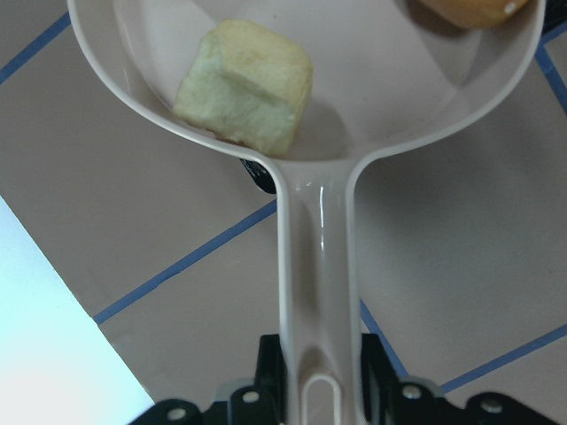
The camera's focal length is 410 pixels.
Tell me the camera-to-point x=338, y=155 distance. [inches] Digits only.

7.9

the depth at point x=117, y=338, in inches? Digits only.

16.1

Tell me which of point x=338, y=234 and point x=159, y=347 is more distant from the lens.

point x=159, y=347

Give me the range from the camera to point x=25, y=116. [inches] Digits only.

14.8

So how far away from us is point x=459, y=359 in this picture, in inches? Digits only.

14.9

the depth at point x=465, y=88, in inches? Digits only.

8.0

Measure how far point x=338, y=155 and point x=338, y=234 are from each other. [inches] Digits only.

2.4

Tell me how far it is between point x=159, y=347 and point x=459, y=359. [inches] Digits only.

11.3

